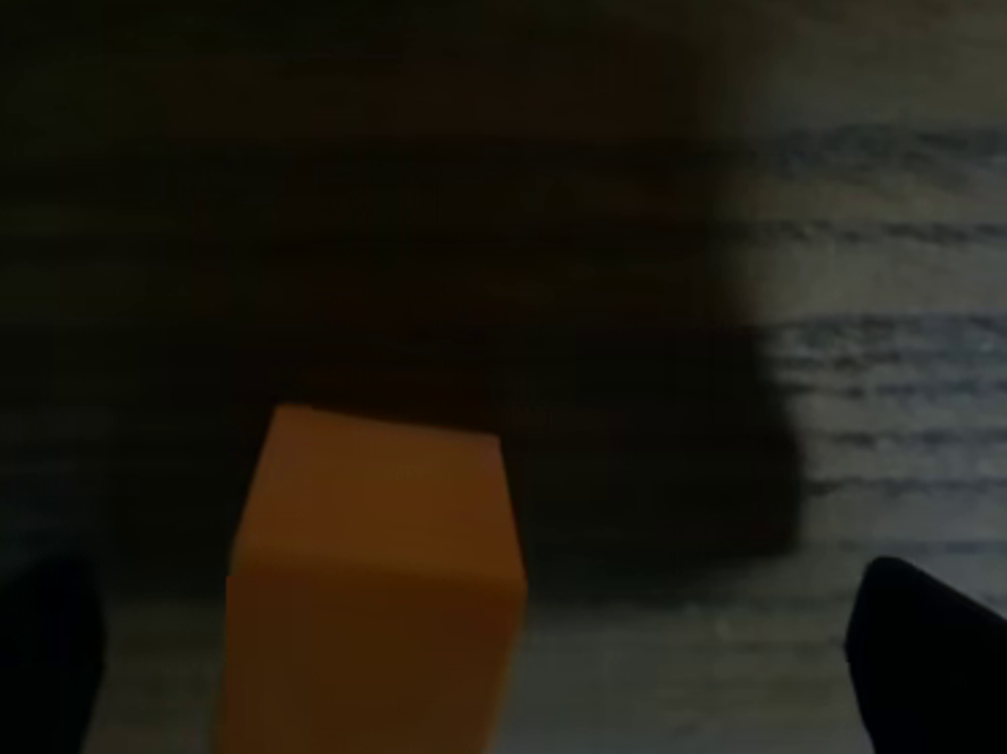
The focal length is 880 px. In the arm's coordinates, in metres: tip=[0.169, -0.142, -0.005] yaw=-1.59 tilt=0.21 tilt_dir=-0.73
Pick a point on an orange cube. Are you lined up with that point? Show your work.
Orange cube: at (370, 583)
Where the gripper would land: (467, 610)
Error right in the image ≈ -0.009 m
Error up in the image ≈ 0.015 m
Image right, in the arm's axes = (cos(yaw), sin(yaw)) = (cos(-1.59), sin(-1.59)) = (-0.019, -1.000)
Image up, in the arm's axes = (-sin(yaw), cos(yaw)) = (1.000, -0.019)
Move = error right * image right + error up * image up = -0.009 * (-0.019, -1.000) + 0.015 * (1.000, -0.019) = (0.015, 0.009) m
New position = tip + move = (0.169, -0.142) + (0.015, 0.009) = (0.184, -0.133) m
Length of the move = sqrt(0.015^2 + 0.009^2) = 0.017 m
Lined up (within 0.02 m)? 0.017 < 0.02, so yes
